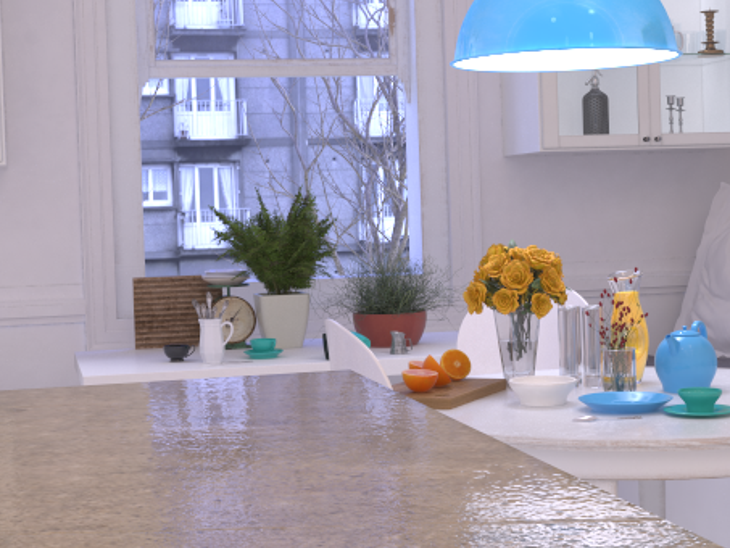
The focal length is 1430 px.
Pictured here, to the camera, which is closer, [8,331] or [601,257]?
[8,331]

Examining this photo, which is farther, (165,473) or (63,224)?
(63,224)

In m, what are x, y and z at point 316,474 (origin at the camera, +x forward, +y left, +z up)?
(1.25, 0.04, -0.17)

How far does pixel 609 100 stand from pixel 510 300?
1.91 m

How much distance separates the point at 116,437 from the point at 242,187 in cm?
702

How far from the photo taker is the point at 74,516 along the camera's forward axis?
1107mm

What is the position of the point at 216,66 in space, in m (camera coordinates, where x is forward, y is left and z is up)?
(5.19, 0.54, 0.76)

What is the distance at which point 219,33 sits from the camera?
5.20 meters

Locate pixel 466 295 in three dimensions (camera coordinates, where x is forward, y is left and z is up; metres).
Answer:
(3.34, -0.24, -0.05)

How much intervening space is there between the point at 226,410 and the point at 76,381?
344 cm

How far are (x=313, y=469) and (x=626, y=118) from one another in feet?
12.9

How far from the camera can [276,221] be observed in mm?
4640

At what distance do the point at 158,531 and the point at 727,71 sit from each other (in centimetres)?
438

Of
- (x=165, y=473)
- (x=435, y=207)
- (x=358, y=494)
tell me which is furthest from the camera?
(x=435, y=207)

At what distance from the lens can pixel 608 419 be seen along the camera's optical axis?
2861mm

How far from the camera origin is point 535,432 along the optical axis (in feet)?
8.96

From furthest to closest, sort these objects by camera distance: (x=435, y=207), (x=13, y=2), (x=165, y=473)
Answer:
(x=435, y=207) > (x=13, y=2) > (x=165, y=473)

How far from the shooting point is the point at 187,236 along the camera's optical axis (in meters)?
8.39

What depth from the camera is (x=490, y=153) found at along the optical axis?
5.31 m

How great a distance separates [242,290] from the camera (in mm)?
5149

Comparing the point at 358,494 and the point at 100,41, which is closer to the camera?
the point at 358,494

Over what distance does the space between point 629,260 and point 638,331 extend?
6.95 ft

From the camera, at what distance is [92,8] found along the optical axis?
16.2ft
